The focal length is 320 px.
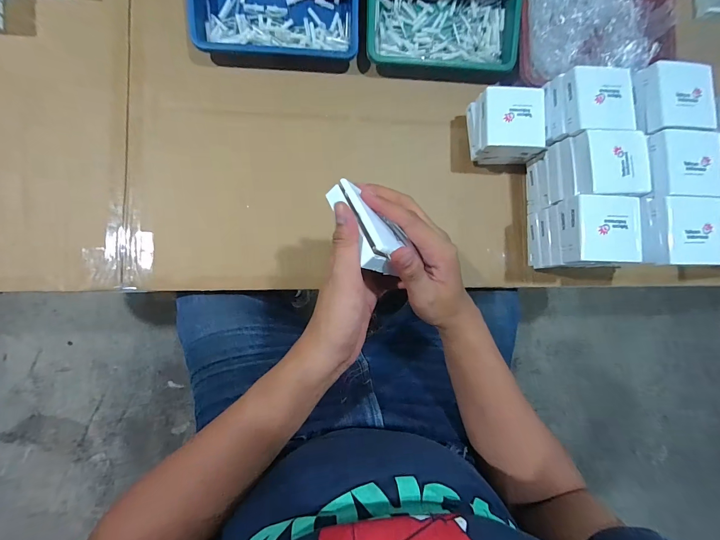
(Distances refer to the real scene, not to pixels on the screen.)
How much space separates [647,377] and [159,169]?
1.876 meters

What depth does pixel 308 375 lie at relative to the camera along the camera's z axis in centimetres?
26.9

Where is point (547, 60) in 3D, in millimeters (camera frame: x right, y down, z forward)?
(298, -334, 513)

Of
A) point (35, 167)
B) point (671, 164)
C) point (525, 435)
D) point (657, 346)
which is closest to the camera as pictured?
point (525, 435)

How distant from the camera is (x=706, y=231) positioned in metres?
0.398

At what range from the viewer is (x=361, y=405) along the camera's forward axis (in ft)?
1.278

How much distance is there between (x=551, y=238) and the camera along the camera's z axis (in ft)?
1.532

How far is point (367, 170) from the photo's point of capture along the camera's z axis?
0.614m

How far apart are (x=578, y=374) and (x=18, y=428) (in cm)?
206.0

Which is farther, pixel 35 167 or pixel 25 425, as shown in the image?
pixel 25 425

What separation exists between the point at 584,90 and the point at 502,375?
384 millimetres

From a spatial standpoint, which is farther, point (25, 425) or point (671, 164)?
point (25, 425)

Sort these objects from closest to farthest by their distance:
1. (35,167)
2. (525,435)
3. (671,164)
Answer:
(525,435), (671,164), (35,167)

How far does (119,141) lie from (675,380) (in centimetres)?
203.6

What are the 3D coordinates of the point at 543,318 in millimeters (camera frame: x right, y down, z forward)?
(740, 197, 1301)

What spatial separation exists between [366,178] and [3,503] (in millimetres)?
1647

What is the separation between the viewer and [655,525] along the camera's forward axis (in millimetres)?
1418

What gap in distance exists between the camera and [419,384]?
1.409 feet

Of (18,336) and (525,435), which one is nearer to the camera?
(525,435)

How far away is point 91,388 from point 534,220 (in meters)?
1.458

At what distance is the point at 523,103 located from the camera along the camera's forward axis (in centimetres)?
45.3

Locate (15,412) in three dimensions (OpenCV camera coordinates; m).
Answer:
(-1.137, 0.470, 1.063)

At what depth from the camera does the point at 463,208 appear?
52.3 cm
